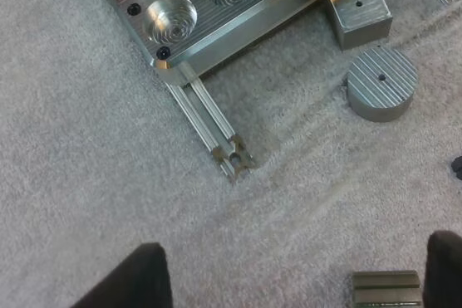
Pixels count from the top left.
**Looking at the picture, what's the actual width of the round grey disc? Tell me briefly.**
I'd estimate 4.9 centimeters.

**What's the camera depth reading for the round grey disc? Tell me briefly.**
37.0 centimeters, roughly.

